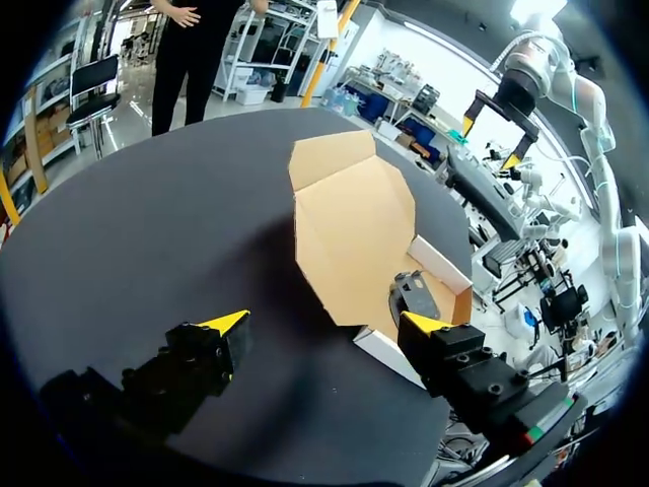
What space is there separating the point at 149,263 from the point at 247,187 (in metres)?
0.178

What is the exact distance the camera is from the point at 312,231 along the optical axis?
0.158 metres

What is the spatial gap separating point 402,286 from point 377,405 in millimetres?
152

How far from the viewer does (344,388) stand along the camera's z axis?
0.173m

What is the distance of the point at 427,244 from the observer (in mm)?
318

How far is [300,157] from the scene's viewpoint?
0.522 feet

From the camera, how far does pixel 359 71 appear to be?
350.9 centimetres

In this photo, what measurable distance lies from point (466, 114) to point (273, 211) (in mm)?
347

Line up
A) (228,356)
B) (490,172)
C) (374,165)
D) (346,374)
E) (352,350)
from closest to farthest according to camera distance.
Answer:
(228,356) < (346,374) < (352,350) < (374,165) < (490,172)

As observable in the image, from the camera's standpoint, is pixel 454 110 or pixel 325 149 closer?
pixel 325 149

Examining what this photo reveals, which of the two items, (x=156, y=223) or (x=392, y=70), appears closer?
(x=156, y=223)

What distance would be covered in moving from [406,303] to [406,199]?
156 millimetres

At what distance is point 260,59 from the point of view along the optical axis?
83.77 inches

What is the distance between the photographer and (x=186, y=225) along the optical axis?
8.55 inches

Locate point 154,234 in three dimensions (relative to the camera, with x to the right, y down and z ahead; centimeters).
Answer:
(-19.9, -0.4, 19.0)

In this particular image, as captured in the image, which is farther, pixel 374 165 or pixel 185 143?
pixel 185 143

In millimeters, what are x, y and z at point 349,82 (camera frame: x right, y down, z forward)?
(505, -3404, 3778)

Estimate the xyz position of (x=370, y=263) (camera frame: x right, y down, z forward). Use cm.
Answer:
(4.4, 2.5, 20.7)

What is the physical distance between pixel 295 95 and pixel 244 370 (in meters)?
4.330

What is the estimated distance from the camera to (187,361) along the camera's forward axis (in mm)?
51

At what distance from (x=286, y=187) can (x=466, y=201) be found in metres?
1.316

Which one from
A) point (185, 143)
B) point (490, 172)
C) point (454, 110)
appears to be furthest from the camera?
point (454, 110)

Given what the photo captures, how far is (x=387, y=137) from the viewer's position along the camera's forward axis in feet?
11.837
